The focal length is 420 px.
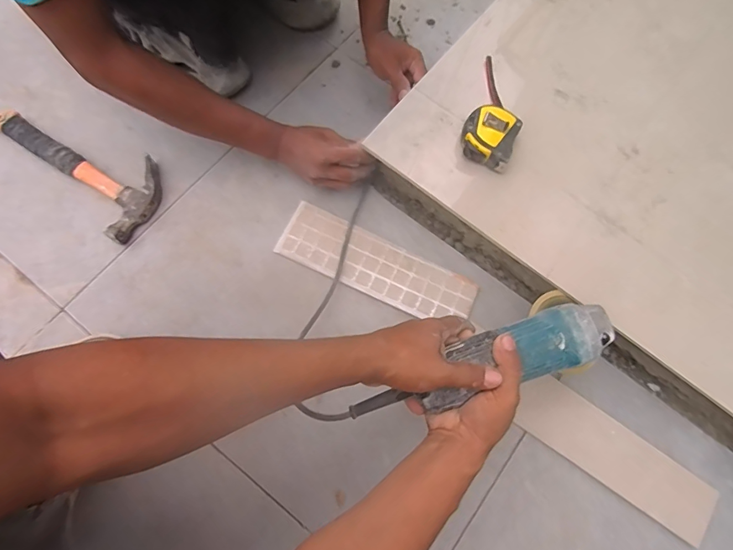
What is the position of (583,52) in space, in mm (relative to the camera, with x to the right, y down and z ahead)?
(326, -335, 633)

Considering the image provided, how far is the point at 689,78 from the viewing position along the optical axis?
2.077 ft

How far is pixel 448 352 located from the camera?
42.5 centimetres

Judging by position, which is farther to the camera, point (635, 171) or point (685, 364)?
point (635, 171)

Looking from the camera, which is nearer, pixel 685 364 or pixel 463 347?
pixel 463 347

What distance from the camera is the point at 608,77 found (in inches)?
24.57

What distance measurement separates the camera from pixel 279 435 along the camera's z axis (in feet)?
1.829

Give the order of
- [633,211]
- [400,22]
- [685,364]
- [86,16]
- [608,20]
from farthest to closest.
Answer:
[400,22], [608,20], [633,211], [685,364], [86,16]

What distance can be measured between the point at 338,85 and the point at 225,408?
0.596 m

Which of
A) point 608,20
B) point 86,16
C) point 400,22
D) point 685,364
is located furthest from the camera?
point 400,22

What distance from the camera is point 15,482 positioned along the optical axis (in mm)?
209

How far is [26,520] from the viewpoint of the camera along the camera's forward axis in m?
0.281

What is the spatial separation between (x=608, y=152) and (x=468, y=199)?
218 mm

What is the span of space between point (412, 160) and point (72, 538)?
618 mm

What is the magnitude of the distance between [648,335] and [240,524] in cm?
55.2

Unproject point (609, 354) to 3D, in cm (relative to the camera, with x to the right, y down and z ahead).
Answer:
(34.1, 11.1, 59.1)

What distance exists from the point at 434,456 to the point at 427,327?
0.383ft

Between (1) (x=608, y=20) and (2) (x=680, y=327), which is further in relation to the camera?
(1) (x=608, y=20)

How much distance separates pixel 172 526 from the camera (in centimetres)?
51.9

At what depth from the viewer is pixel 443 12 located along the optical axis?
0.767 metres

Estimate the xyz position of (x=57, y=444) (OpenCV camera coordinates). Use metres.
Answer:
(-0.170, 0.093, 0.232)

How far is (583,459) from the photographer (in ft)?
1.794

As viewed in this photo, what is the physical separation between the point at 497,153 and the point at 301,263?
1.011 feet
